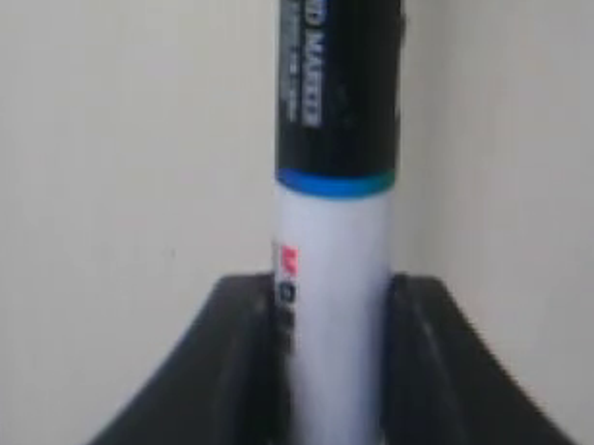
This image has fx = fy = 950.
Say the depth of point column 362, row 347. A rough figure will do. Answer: 112 mm.
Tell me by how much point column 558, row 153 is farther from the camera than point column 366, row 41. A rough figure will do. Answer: 28 mm.
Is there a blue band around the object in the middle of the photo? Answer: Yes, there is a blue band around it.
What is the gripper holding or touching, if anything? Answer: The gripper is holding a black and white marker between its fingers.
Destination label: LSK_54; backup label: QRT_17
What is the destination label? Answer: The destination label is LSK_54.
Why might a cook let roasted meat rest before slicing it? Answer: To keep the juices in
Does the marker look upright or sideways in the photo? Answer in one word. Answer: Upright
